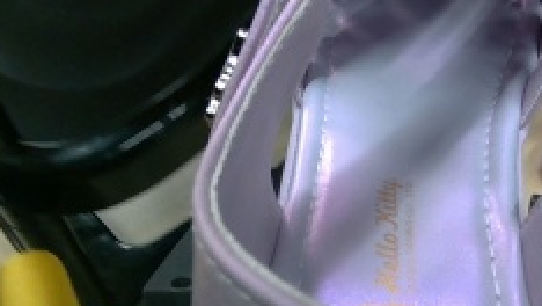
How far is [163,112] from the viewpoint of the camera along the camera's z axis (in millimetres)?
178

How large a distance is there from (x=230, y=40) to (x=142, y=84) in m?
0.037

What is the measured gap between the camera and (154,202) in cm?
29.1

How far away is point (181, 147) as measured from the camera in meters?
0.178

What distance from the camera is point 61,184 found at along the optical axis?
0.164 metres

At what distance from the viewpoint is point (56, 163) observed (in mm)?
163

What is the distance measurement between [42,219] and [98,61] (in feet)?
0.198

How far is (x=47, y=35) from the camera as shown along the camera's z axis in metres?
0.201

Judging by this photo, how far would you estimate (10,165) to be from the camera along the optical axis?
0.162m

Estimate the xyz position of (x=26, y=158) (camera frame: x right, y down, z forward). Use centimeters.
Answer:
(-7.2, 0.2, 16.3)

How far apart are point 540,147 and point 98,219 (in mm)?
271

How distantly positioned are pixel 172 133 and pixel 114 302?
0.100 m

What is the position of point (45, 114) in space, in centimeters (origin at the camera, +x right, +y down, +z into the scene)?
(-7.2, -1.2, 17.7)

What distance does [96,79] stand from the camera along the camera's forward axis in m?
0.193

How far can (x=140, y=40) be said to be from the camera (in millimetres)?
203

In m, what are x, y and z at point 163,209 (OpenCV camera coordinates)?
(-0.058, 0.032, 0.287)
